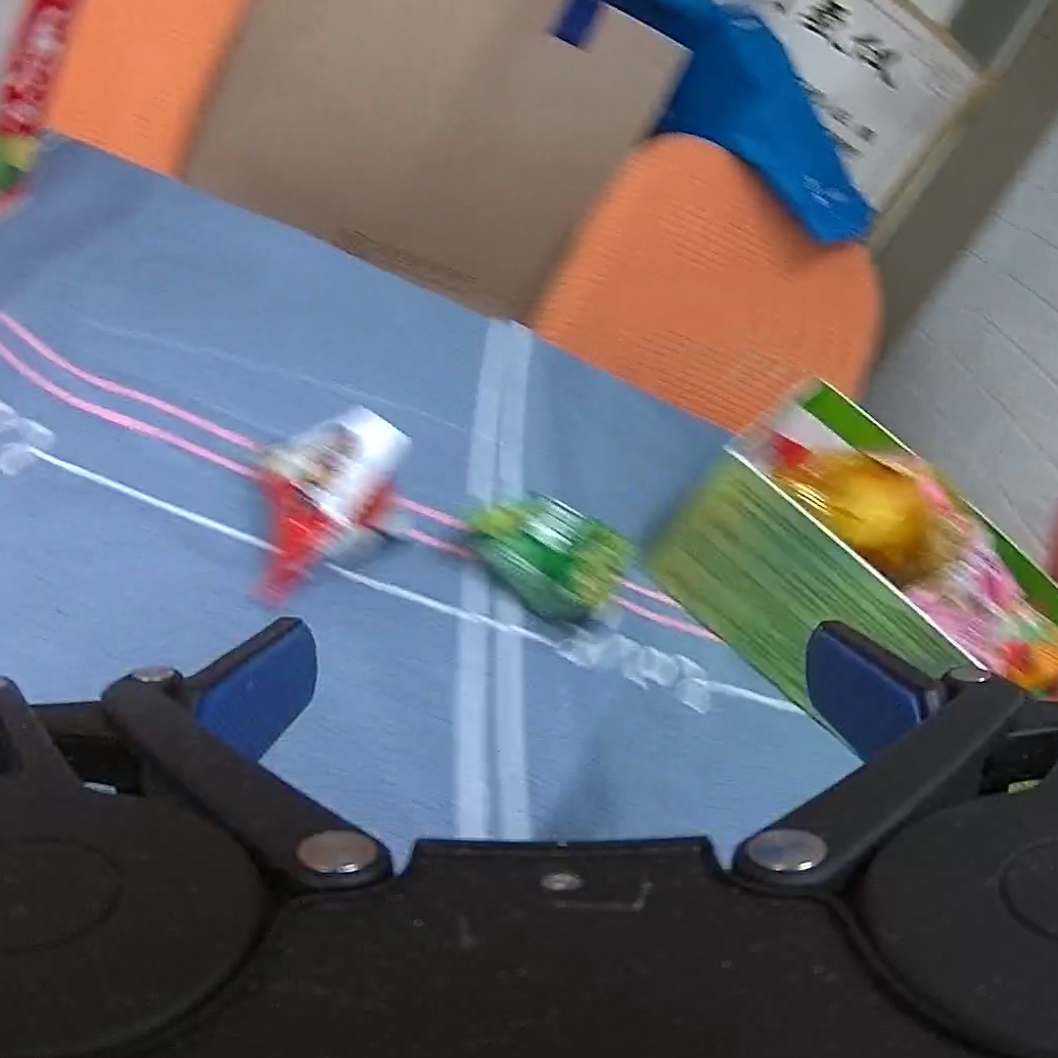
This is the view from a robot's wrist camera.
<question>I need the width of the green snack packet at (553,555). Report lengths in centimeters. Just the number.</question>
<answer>3.7</answer>
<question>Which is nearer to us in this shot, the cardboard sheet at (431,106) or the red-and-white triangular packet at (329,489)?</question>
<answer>red-and-white triangular packet</answer>
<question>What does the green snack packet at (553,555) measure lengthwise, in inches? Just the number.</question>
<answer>2.2</answer>
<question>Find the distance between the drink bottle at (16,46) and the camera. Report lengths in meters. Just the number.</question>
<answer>0.208</answer>
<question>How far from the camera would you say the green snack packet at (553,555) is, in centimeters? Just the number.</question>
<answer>25.2</answer>
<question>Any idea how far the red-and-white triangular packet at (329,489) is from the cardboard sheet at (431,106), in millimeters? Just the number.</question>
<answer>568</answer>
